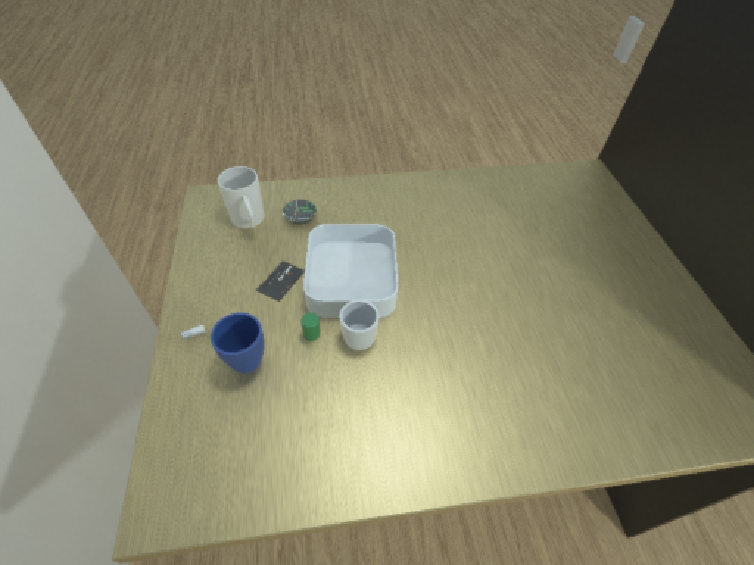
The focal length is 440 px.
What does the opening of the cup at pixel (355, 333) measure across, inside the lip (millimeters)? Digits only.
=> 56
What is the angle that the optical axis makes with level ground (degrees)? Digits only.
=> 50
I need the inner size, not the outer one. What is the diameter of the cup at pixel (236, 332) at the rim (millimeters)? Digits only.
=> 67
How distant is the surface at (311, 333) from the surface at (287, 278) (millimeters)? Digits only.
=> 152
